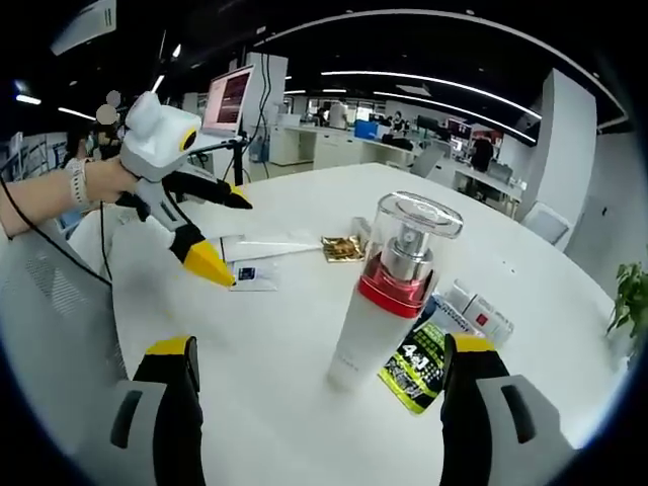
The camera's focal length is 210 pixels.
depth excess of the surface at column 348, row 172 over the surface at column 281, row 377 (cm): 64.3
measured distance the surface at column 423, row 342 to the surface at column 160, row 146 (cm): 33.0
the surface at column 282, row 355 z-depth (cm): 18.6
the surface at column 160, row 146 depth estimate (cm): 13.6
